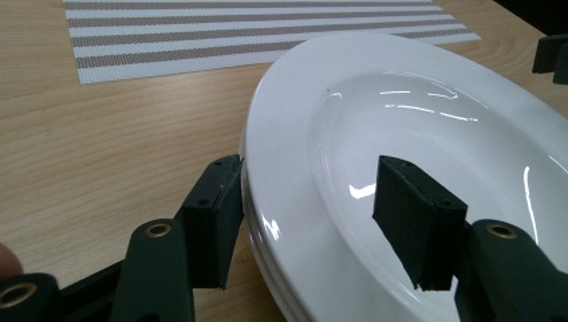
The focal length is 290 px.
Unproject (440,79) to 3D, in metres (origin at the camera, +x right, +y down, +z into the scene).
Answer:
(0.099, -0.052, 0.184)

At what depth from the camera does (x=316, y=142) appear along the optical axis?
0.431ft

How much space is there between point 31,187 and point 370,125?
175 mm

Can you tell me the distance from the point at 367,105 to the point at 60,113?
0.173 meters

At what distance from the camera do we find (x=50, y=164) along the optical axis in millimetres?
140

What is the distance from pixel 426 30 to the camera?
36.1 centimetres

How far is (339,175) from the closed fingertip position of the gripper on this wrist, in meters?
0.038

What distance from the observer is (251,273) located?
0.134 m

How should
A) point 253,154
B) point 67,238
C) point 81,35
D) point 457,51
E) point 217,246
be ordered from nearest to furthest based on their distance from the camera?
1. point 217,246
2. point 253,154
3. point 67,238
4. point 81,35
5. point 457,51

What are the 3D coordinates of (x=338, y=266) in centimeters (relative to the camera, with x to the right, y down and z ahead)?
(1.6, 3.1, 8.6)

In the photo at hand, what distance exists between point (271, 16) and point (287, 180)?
233mm

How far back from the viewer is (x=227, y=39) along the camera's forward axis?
0.780 feet

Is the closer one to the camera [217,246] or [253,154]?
[217,246]

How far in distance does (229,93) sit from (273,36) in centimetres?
9.1

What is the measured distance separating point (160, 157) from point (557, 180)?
232 mm

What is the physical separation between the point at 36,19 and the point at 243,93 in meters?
0.148

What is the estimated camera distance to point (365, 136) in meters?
0.170

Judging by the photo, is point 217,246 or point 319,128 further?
point 319,128

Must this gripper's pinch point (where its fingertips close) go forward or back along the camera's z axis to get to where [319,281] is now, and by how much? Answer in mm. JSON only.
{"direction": "back", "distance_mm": 32}

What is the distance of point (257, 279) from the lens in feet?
0.435

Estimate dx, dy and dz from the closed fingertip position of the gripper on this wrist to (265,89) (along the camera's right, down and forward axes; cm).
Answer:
(-1.7, -3.8, 1.1)

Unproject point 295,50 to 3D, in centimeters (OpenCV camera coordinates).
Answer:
(0.6, -6.0, 15.8)

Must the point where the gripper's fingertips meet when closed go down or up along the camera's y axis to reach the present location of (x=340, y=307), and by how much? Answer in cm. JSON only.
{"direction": "down", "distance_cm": 3.2}

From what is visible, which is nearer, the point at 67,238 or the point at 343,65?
the point at 67,238

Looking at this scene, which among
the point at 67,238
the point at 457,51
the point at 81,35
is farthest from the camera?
the point at 457,51

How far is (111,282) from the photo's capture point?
6.3cm

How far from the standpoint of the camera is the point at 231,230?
83 millimetres
